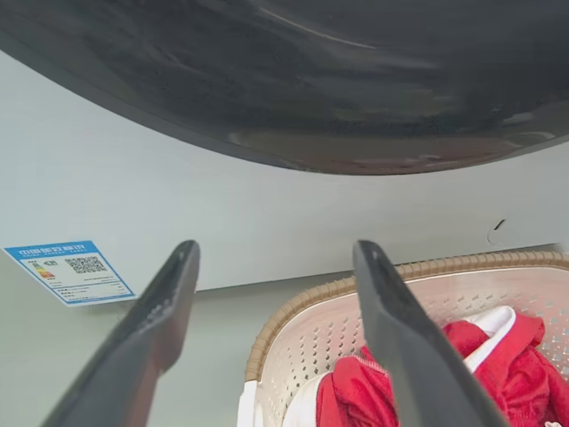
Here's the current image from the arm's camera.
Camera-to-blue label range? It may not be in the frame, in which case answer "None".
The blue label sits about 0.329 meters away.
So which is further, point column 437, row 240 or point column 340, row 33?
The more distant is point column 437, row 240.
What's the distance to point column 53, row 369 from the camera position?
Close to 0.382 meters.
